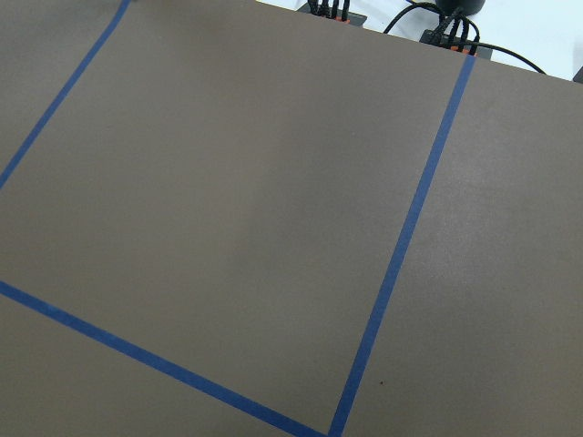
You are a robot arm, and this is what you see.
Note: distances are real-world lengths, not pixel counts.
line length pixel (211, 417) to pixel (227, 362):
42 mm
line length pixel (23, 141) to pixel (250, 325):
318 mm
line length pixel (11, 62) to pixel (226, 123):
280 mm
